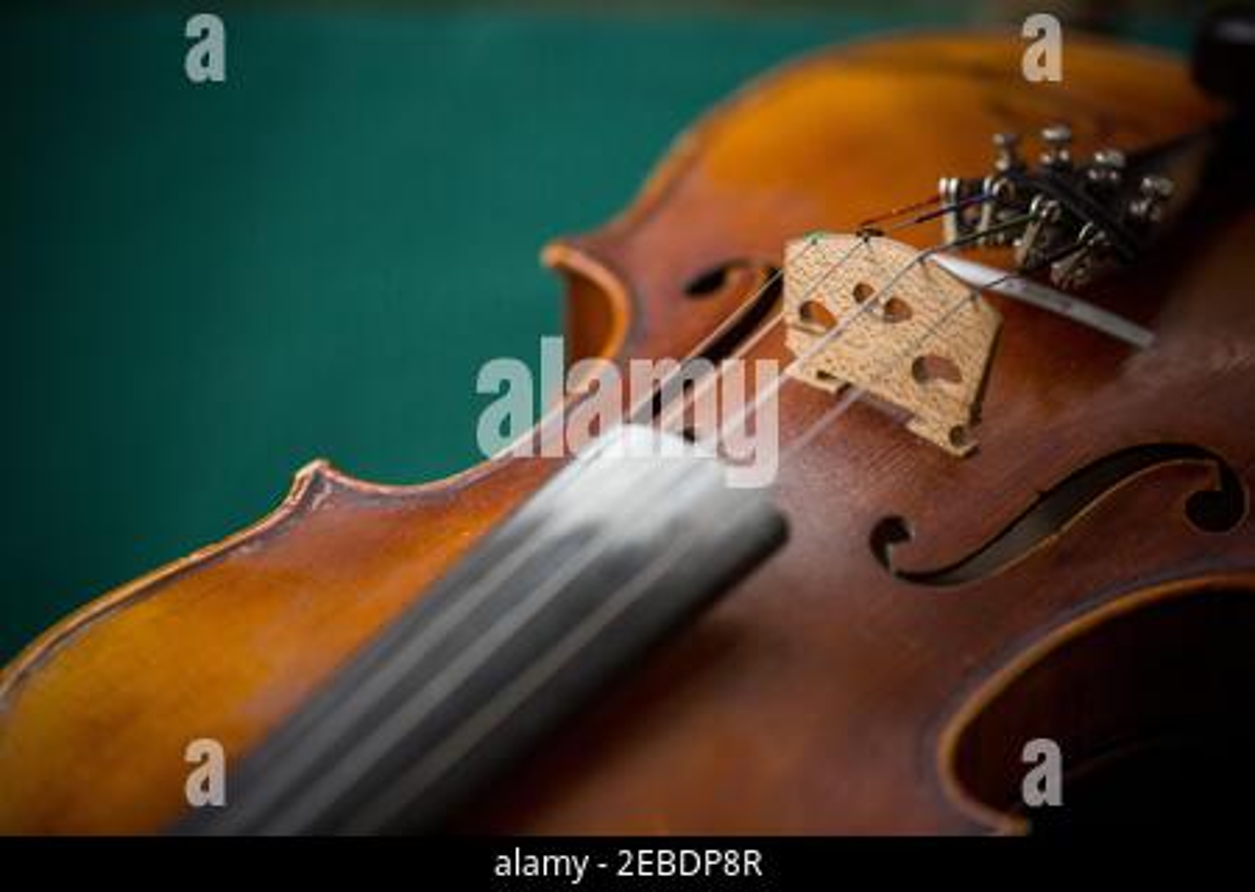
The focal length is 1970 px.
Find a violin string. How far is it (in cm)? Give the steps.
Location: (425, 636)
Edges: (280, 787), (949, 246)
Span in the image = sqrt((949 - 280)**2 + (787 - 246)**2) = 860 px
Actual span ~ 13.0 cm
Distance = focal length * actual span / span in the image = 1970 * 13.0 / 860 = 29.8 cm
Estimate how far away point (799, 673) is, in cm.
31.4
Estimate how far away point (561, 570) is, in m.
0.312
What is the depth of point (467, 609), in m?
0.311
